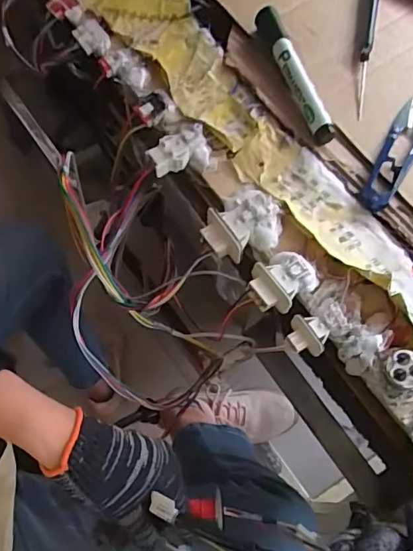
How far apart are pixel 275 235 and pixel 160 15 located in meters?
0.247

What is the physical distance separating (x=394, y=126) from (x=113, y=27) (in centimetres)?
26.7

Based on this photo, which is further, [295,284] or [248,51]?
[248,51]

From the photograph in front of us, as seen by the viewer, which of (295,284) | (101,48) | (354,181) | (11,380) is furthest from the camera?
(101,48)

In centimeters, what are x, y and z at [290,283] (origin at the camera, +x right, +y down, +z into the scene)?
(6.1, 0.9, 36.6)

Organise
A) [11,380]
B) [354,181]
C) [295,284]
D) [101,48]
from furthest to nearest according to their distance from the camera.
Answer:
[101,48]
[354,181]
[295,284]
[11,380]

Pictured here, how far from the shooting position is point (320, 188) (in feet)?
1.349

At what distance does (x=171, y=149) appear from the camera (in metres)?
0.404

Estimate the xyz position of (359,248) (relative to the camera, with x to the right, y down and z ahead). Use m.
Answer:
(0.116, -0.016, 0.391)

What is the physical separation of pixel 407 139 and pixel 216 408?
0.506 m

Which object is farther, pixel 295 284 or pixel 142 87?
pixel 142 87

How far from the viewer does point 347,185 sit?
41.6 cm

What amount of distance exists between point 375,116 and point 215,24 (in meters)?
0.168

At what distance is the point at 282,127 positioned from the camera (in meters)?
0.436

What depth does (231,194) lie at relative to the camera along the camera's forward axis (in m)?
0.409

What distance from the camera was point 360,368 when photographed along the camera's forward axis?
1.149 ft

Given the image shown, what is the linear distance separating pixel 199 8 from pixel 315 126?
0.176m

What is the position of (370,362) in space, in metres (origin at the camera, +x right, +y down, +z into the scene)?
(0.116, 0.064, 0.347)

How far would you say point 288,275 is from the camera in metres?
0.369

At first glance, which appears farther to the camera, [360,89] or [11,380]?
[360,89]

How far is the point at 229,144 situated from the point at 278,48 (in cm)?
10.0

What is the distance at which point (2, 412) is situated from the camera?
312 millimetres

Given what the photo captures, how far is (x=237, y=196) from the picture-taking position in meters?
0.406
